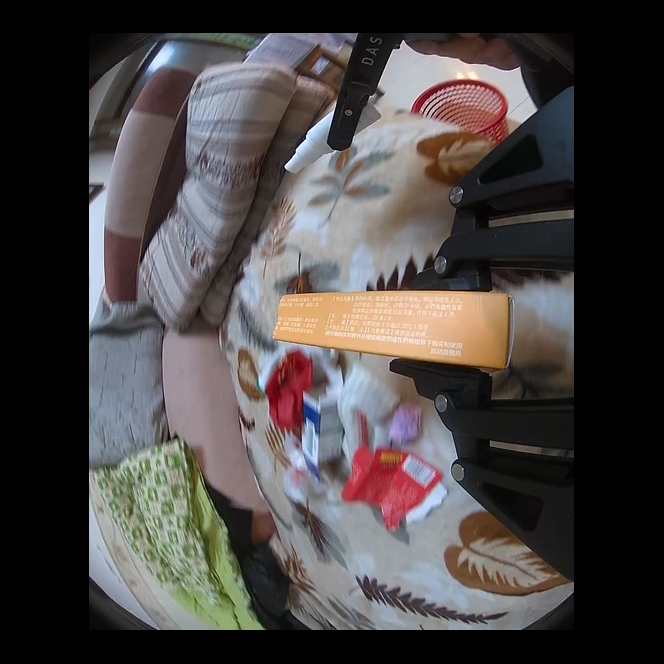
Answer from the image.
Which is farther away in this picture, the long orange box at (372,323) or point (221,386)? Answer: That would be point (221,386).
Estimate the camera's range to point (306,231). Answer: It's 33.7 centimeters away.
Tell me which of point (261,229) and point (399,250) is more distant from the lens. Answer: That's point (261,229).
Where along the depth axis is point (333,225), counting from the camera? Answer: The camera is 28.9 centimeters from point (333,225).
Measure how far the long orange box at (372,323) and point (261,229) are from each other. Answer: roughly 50.7 centimeters
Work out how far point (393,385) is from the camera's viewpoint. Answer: I'd estimate 20.6 centimeters.
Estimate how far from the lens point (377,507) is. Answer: That's 19.6 centimeters.
